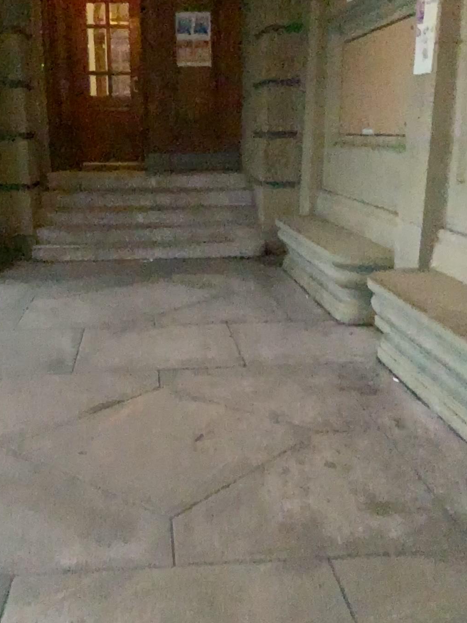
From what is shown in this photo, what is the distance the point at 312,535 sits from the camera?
7.96 ft

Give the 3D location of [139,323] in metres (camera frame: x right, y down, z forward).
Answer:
(-0.62, 0.08, 4.86)

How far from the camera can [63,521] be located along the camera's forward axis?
2.50 metres

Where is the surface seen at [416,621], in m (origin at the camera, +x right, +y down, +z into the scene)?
(0.50, 0.85, 2.01)

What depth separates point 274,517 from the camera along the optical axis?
2.53m

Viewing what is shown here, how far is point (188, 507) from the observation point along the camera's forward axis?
2605mm

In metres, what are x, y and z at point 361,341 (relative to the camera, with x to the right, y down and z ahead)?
(0.78, 0.18, 4.57)

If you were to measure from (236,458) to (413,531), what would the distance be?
0.80 metres

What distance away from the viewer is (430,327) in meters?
3.36

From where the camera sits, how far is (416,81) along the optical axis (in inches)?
177

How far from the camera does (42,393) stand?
3.69m

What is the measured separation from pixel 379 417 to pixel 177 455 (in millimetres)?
973

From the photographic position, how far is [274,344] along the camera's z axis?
14.6 feet

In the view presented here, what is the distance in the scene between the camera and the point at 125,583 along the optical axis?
7.08 ft
